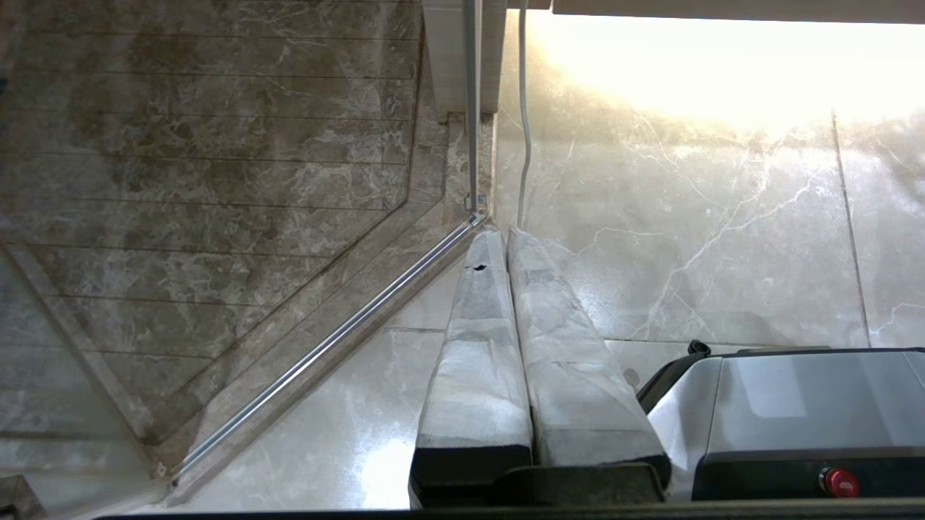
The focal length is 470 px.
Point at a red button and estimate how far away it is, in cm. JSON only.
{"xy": [840, 481], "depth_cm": 40.3}
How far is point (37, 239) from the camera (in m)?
0.710
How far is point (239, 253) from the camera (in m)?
0.698
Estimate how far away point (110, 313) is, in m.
0.676
